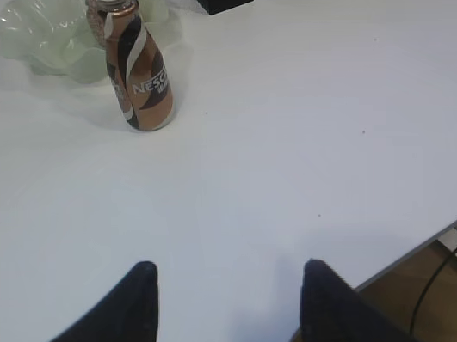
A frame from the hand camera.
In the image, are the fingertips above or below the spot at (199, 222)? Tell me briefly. In the image, the fingertips are below the spot at (199, 222).
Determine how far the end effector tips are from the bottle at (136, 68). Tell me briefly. The gap from the gripper tips to the bottle at (136, 68) is around 33.0 cm.
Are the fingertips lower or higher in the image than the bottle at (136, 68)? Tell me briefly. In the image, the fingertips appear lower than the bottle at (136, 68).
